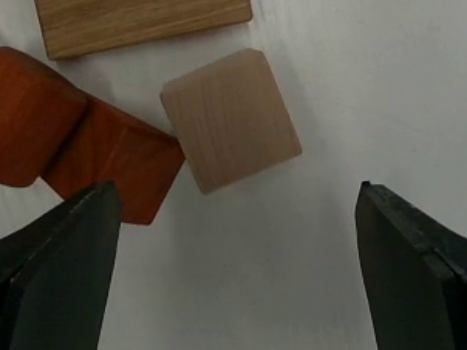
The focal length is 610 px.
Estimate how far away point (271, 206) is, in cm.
19.5
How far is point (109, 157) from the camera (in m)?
0.169
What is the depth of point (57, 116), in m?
0.164
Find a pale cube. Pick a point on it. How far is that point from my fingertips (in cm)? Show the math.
Where the fingertips would meet: at (234, 196), depth ≈ 14.9 cm
Pale cube: at (231, 120), depth ≈ 16.2 cm
Ahead = object depth - fingertip depth = 16.2 - 14.9 = 1.3 cm
Right of the fingertips ≈ -0.1 cm
Down from the fingertips ≈ -1.8 cm
Distance = √(ahead² + right² + down²) = √(1.3² + (-0.1)² + (-1.8)²) = 2.2 cm
